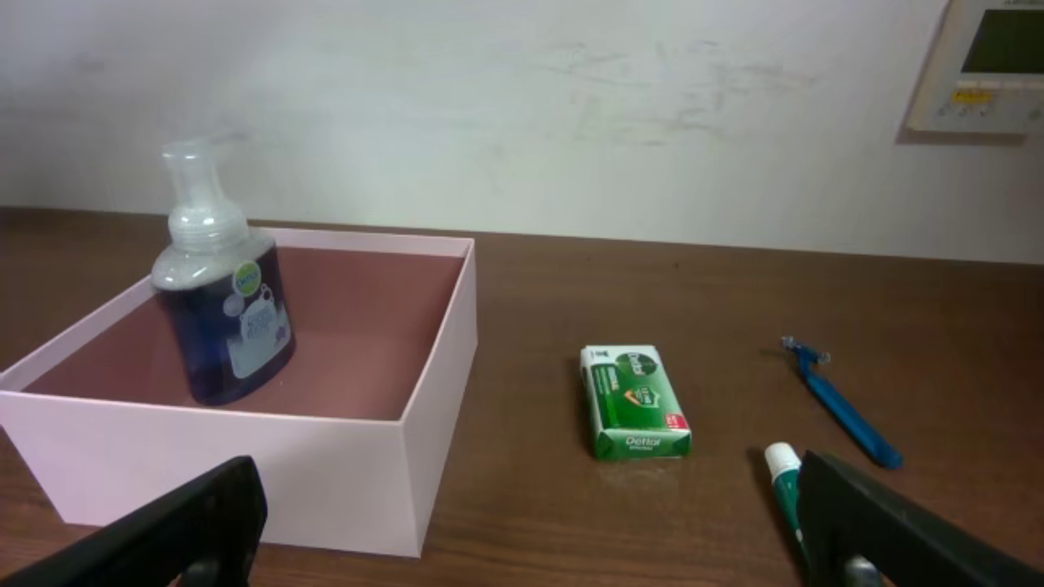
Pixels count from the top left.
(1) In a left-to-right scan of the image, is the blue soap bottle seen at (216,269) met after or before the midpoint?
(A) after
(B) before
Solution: B
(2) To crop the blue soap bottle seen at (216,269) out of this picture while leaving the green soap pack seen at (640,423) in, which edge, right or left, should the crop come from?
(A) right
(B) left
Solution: B
